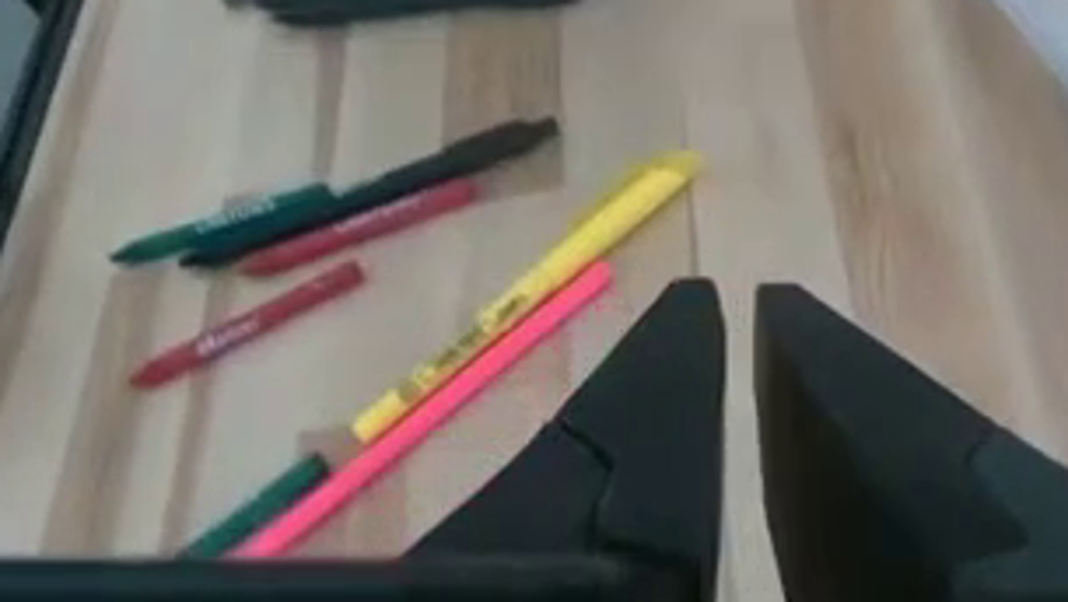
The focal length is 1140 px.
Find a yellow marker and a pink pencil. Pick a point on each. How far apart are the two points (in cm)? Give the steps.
Yellow marker: at (628, 208), depth ~ 36.7 cm
Pink pencil: at (579, 292), depth ~ 35.9 cm
Offset across the image ~ 3.0 cm
Depth offset = 36.7 - 35.9 = 0.8 cm
Straight-line distance = sqrt(offset across the image**2 + depth offset**2) = sqrt(3.0**2 + 0.8**2) = 3.1 cm
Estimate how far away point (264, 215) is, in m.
0.411
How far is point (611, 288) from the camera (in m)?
0.361
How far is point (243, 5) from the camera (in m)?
0.496
